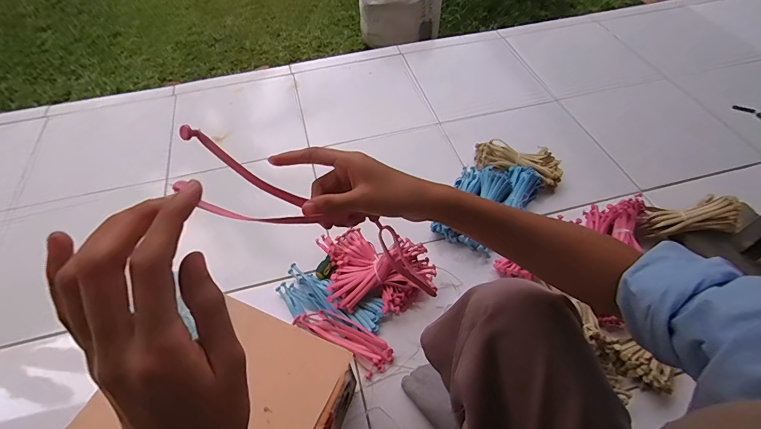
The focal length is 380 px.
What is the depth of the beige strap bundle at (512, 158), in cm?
100.2
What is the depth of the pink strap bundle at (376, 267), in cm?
81.1
